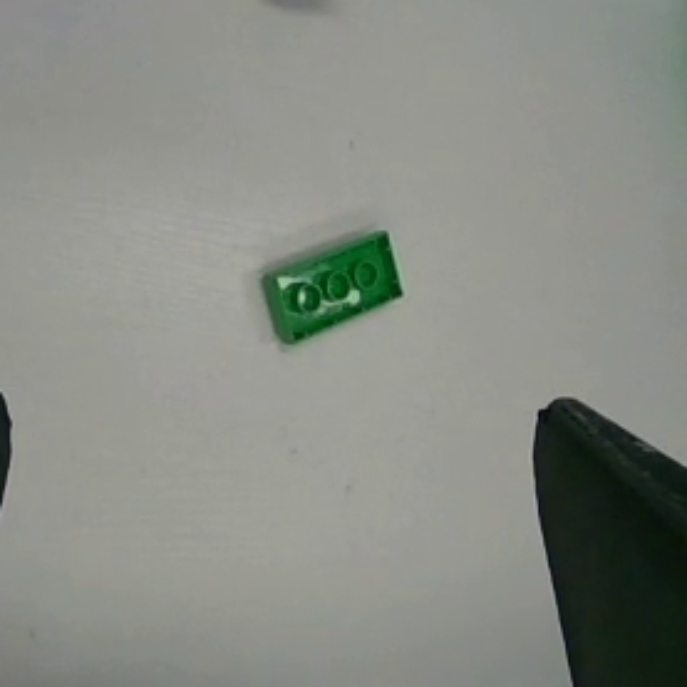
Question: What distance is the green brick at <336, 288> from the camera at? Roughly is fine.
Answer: 42 cm

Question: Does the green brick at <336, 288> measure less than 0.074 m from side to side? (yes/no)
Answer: yes

